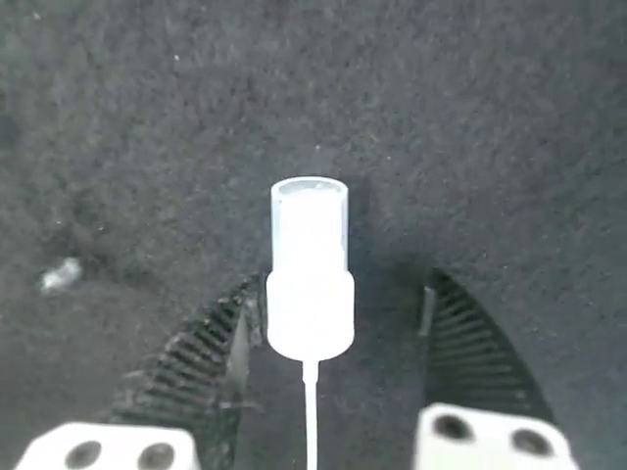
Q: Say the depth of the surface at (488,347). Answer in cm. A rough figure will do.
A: ~10 cm
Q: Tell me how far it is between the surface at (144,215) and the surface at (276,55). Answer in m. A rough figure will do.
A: ~0.05 m
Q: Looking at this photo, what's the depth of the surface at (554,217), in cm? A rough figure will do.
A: ~12 cm
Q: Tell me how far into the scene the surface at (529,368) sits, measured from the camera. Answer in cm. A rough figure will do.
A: ~14 cm
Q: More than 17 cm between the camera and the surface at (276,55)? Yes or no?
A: no
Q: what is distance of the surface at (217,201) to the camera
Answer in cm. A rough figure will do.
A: ~11 cm
